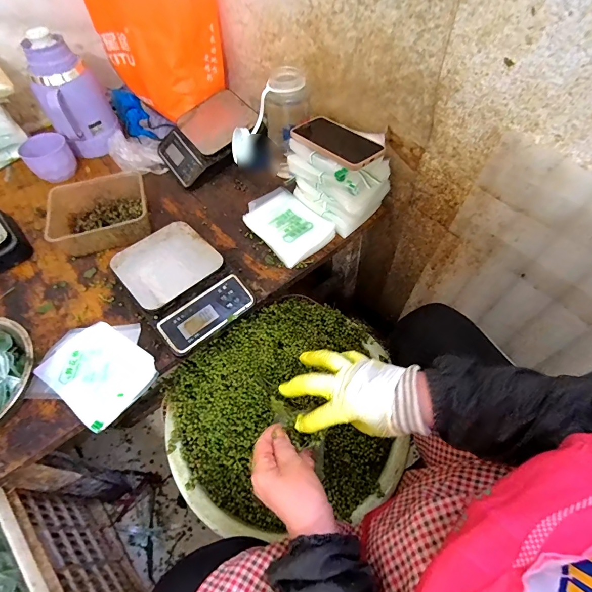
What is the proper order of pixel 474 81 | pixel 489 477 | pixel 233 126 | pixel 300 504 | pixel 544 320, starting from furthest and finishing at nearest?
1. pixel 233 126
2. pixel 544 320
3. pixel 474 81
4. pixel 489 477
5. pixel 300 504

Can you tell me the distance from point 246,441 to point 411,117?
22.33 inches

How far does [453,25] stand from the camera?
0.426m

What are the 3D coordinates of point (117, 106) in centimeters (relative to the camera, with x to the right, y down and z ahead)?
(-43.6, -46.4, 84.4)

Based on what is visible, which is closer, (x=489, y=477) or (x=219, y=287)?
(x=489, y=477)

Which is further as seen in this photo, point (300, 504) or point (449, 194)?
point (449, 194)

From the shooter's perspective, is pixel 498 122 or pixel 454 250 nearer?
pixel 498 122

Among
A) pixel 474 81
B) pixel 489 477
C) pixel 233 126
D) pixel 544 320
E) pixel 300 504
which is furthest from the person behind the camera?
pixel 233 126

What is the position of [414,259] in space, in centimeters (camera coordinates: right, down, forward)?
(25.1, -7.8, 73.1)

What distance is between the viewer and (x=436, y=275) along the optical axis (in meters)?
0.684

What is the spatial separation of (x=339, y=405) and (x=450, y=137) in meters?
0.424

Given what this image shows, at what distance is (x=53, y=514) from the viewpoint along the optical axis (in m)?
0.638

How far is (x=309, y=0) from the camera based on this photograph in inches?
22.01

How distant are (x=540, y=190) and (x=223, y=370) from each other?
515 millimetres

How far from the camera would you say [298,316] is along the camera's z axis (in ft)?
2.035

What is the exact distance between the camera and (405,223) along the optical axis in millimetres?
688

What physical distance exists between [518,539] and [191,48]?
0.903 meters

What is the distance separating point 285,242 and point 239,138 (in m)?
0.226

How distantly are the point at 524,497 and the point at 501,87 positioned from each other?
0.451 metres

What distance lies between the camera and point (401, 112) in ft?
1.821

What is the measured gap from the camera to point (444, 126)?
0.512m

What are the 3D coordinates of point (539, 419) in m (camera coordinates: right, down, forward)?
(0.221, 0.112, 0.312)

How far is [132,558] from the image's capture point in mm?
724
